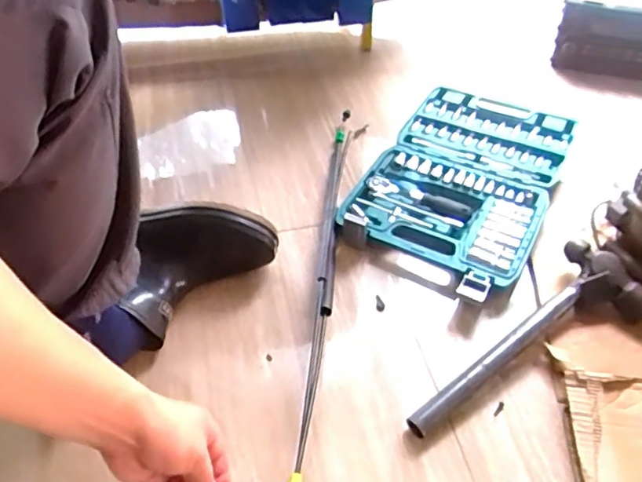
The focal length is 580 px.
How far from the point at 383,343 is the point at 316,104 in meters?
0.509

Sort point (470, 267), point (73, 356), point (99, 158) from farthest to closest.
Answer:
point (470, 267) → point (99, 158) → point (73, 356)

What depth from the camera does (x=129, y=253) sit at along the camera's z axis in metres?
0.529

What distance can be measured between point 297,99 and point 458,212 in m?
0.392

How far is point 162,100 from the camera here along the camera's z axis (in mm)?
1022

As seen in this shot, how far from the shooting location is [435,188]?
860 millimetres

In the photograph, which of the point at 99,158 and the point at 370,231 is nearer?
the point at 99,158

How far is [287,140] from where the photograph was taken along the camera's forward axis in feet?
3.168

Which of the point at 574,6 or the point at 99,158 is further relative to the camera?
the point at 574,6

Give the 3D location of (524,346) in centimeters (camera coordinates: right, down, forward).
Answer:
(23.1, 12.0, 65.8)

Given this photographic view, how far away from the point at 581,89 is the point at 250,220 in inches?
30.84

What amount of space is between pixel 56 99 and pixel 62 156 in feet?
0.173

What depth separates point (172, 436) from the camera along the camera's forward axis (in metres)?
0.457

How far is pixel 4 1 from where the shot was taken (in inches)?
13.40

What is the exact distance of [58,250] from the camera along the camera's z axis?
0.457 metres

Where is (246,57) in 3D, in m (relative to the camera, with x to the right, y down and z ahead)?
(-0.155, -0.380, 1.203)

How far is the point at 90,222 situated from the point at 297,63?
2.659 ft

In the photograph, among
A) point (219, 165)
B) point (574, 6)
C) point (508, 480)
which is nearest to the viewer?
point (508, 480)

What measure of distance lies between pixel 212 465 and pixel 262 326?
8.71 inches

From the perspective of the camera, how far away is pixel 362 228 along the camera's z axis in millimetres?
767

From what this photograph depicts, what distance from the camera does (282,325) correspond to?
28.00 inches

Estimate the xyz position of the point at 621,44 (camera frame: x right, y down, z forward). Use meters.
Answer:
(0.591, -0.387, 1.144)

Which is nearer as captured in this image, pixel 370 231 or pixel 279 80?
pixel 370 231
